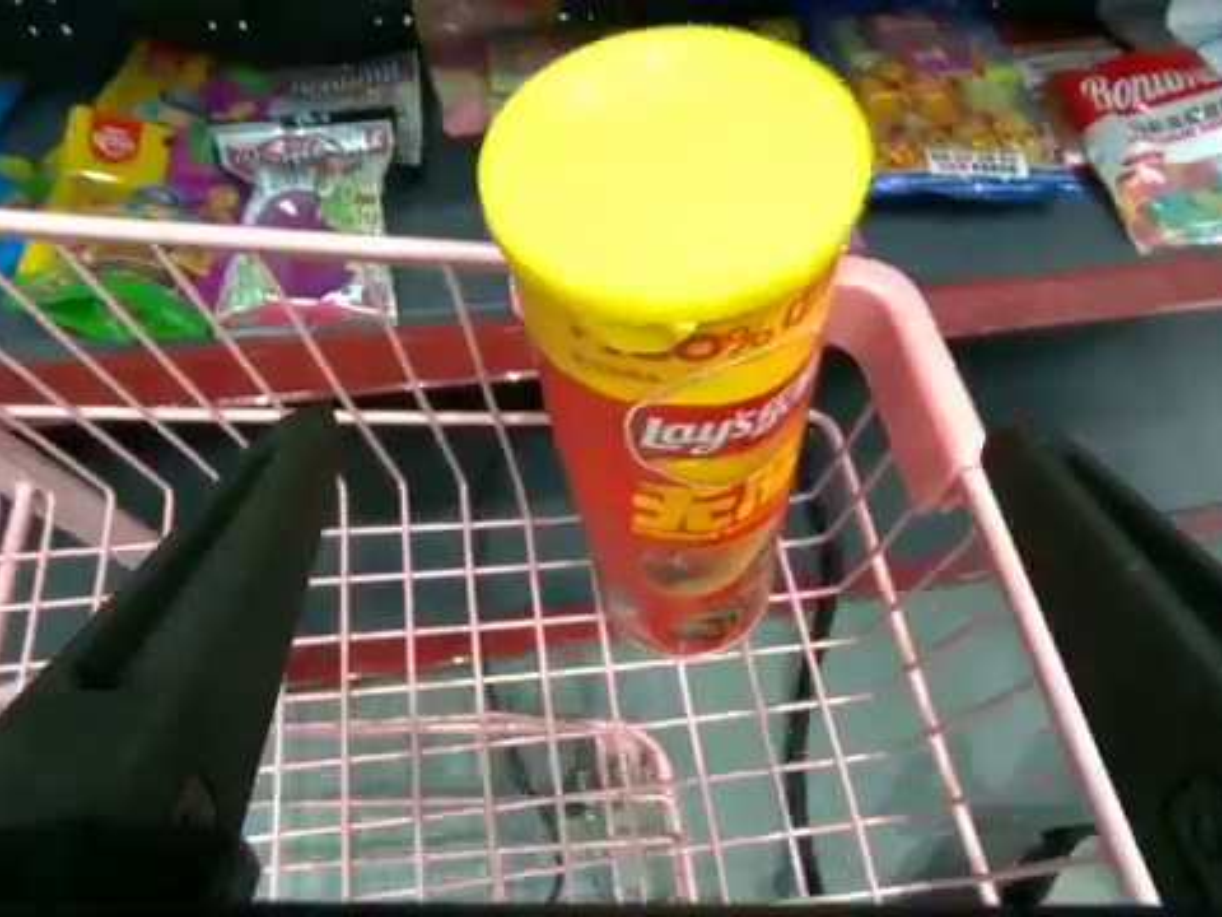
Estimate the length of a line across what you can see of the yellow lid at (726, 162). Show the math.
Actual size ≈ 7.1 cm
Opposite edges: (489, 226), (863, 126)
Apparent size = √((863 - 489)² + (226 - 126)²) = 387 px
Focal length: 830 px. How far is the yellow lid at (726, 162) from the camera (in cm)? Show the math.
Distance from the camera = focal length × actual size / apparent size = 830 × 7.1 / 387 = 15.2 cm
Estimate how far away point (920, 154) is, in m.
0.583
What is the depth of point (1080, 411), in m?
1.047
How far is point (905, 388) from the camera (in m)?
0.251
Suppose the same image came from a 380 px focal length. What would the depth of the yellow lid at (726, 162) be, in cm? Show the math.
Distance from the camera = focal length × actual size / apparent size = 380 × 7.1 / 387 = 7.0 cm
